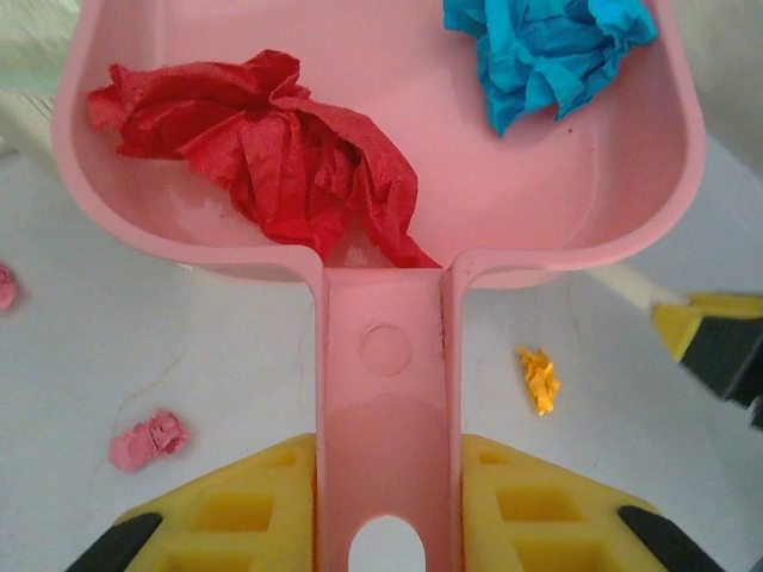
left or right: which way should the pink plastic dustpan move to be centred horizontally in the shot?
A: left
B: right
A

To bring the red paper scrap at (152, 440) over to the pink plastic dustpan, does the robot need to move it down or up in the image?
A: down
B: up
B

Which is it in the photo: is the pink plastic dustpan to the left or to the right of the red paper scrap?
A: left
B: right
B

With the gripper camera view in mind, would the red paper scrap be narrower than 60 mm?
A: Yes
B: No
A

